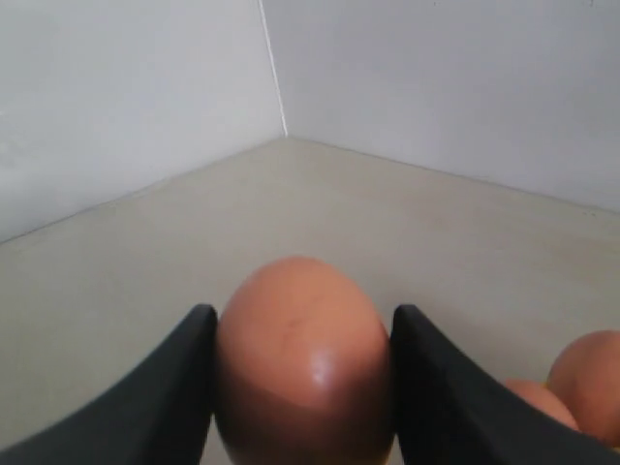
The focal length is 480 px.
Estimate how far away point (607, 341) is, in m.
0.20
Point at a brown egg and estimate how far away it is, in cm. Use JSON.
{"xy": [304, 377], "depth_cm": 9.7}
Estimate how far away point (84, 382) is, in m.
0.34
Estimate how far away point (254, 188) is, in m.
0.62
